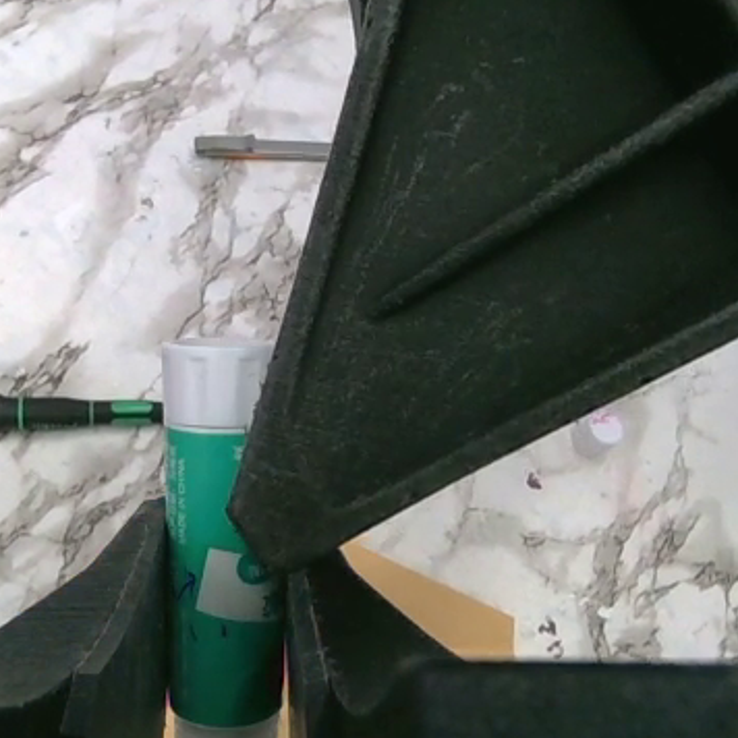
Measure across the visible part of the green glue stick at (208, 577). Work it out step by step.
Real size ≈ 1.2 cm
Edge pixels: (170, 578), (267, 576)
Size in pixels = √((267 − 170)² + (578 − 576)²) = 97 px
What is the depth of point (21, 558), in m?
0.393
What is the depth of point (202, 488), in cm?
12.0
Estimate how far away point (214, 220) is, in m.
0.490
